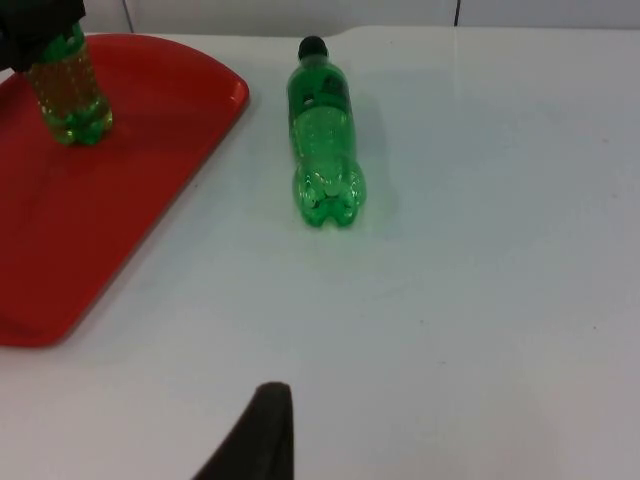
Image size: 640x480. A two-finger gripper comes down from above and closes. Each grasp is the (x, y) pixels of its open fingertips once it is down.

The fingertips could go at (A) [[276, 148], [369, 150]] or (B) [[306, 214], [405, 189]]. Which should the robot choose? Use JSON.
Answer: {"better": "A", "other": "slips"}

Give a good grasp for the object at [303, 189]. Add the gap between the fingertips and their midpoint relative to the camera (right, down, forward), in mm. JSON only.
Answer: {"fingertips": [[278, 120], [361, 113]], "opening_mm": 77, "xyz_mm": [1, -129, 562]}

